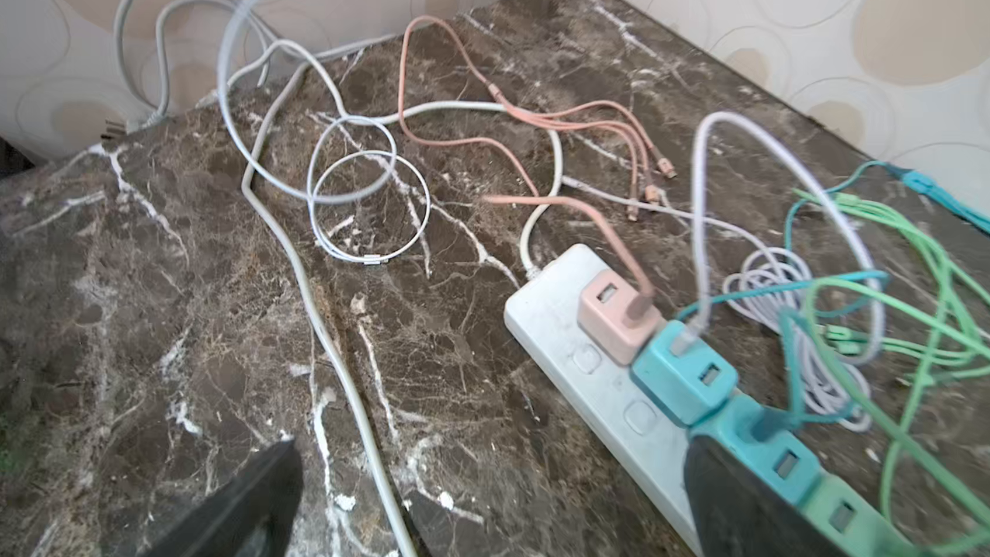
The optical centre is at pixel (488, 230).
Q1. How would the fingertips need to move, in millimetres along the camera axes x right, y down, z forward, to reach the teal plug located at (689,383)? Give x, y, z.
A1. (99, 18, 100)

Q2. Could you estimate how far the white power strip is from the gripper's fingertips in each direction? Please give signed x, y, z in millimetres, where the axes are x right, y down, z forward.
A2. (88, 59, 127)

